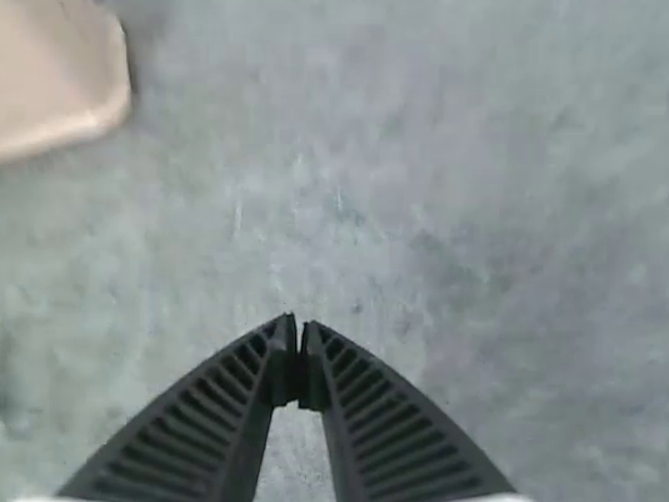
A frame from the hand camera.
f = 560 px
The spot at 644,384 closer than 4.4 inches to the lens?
No.
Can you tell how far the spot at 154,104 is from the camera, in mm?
266
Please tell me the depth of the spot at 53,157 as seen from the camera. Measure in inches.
10.4
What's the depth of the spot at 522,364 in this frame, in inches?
8.1
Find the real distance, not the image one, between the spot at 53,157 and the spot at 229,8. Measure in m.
0.111
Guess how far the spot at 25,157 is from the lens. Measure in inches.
10.5
